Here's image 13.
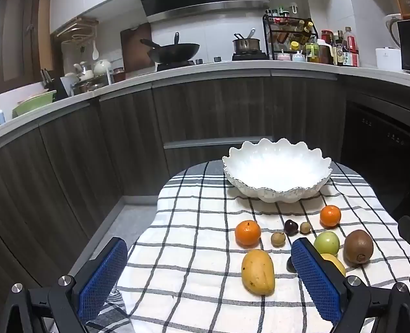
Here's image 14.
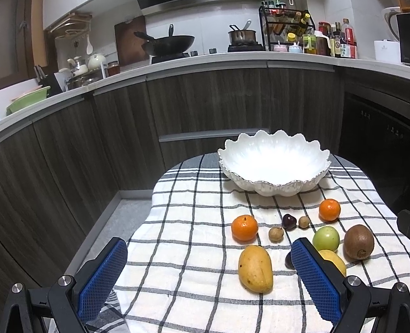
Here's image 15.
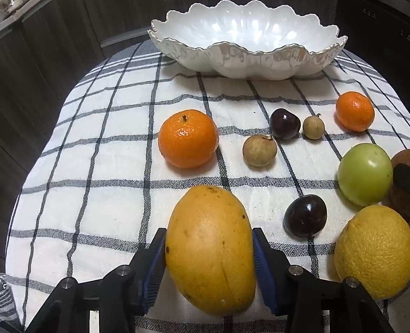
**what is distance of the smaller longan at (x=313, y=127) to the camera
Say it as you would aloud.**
sixteen centimetres

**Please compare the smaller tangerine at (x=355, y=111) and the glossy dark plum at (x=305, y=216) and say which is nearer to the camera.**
the glossy dark plum

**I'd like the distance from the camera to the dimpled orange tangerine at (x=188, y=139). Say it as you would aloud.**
fourteen centimetres

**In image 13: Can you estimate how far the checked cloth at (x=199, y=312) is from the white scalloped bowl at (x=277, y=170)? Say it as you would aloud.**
forty-five centimetres

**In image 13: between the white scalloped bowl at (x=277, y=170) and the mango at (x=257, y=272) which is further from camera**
the white scalloped bowl

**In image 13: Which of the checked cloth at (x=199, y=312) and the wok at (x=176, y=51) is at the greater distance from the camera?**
the wok

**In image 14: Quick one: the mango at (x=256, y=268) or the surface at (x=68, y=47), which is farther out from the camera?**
the surface at (x=68, y=47)

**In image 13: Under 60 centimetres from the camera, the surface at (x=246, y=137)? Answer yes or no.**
no

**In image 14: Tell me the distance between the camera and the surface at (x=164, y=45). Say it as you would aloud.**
ninety-eight centimetres

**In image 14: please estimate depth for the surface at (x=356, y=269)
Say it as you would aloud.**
twenty-two centimetres

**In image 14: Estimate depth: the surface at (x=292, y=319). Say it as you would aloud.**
eighteen centimetres

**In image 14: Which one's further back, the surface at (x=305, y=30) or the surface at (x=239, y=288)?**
the surface at (x=305, y=30)

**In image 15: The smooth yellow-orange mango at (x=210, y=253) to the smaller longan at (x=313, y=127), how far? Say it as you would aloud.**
fourteen centimetres

